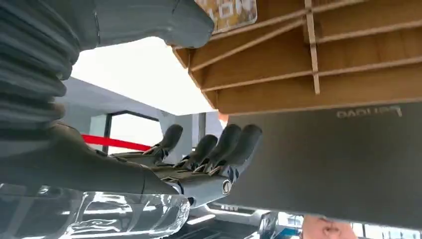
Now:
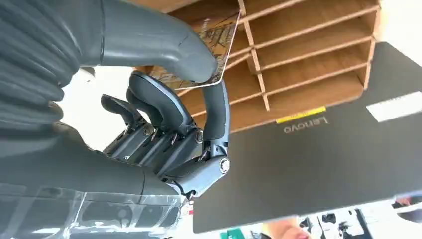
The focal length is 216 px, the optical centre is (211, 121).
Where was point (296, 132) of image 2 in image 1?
[352, 119]
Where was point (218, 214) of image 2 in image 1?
[243, 192]
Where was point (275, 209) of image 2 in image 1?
[305, 203]
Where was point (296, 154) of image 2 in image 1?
[346, 146]
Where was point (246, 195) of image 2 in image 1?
[276, 180]
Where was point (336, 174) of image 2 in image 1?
[393, 181]
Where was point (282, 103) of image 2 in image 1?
[339, 87]
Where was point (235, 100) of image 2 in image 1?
[278, 76]
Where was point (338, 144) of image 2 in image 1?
[408, 145]
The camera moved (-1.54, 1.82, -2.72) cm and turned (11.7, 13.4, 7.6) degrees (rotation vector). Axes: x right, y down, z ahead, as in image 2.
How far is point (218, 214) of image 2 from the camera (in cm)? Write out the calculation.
In image 1: (243, 192)
Lens distortion: small
With the camera's turn undone = (243, 192) rotated by (-11.7, -13.4, -7.6) degrees = (206, 242)
Disparity in y = 242 - 214 = 28 px
Pixels from centre = 242 - 121 = 121 px
Depth = (focal length * move down - pixels from centre * move ahead) / disparity = (216 * 1.82 - 121 * (-2.72)) / 28 = (393.12 - (-329.12)) / 28 = 722.24 / 28 = 25.8 cm
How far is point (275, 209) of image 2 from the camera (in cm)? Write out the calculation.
In image 1: (305, 203)
Lens distortion: small
With the camera's turn undone = (305, 203) rotated by (-11.7, -13.4, -7.6) degrees = (268, 239)
Disparity in y = 239 - 209 = 30 px
Pixels from centre = 239 - 121 = 118 px
Depth = (focal length * move down - pixels from centre * move ahead) / disparity = (216 * 1.82 - 118 * (-2.72)) / 30 = (393.12 - (-320.96)) / 30 = 714.08 / 30 = 23.8 cm
